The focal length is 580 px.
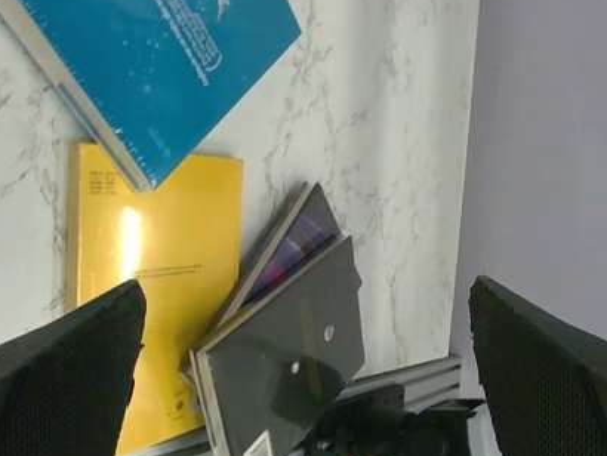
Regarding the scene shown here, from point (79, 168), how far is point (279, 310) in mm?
192

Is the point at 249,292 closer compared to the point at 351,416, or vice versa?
the point at 249,292

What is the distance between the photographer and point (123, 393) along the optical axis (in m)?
0.135

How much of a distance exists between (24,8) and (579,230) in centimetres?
76.3

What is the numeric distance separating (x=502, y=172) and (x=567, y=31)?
8.94 inches

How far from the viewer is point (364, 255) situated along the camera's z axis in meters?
0.674

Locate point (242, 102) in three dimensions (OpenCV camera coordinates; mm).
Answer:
(-53, -107, 496)

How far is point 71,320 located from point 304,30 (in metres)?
0.491

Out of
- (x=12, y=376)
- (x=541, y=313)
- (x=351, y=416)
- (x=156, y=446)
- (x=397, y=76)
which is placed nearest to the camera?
(x=12, y=376)

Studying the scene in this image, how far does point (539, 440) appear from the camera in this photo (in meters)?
0.102

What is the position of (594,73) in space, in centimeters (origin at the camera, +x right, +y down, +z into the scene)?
(42.1, -22.4, 82.5)

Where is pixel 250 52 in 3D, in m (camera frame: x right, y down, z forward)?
(-0.041, -0.137, 0.452)

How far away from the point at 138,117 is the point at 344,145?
0.294m

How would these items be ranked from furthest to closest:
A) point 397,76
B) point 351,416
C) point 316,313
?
point 397,76, point 351,416, point 316,313

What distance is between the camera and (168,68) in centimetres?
38.8

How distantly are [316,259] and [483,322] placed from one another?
0.392 meters

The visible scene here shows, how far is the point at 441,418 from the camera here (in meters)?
0.586

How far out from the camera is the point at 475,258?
0.914 meters

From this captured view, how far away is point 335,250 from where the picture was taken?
1.798ft

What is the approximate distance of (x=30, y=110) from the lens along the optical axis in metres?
0.352

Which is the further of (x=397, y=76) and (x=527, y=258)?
(x=527, y=258)

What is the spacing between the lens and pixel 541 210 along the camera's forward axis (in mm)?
859

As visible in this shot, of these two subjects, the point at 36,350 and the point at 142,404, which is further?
the point at 142,404
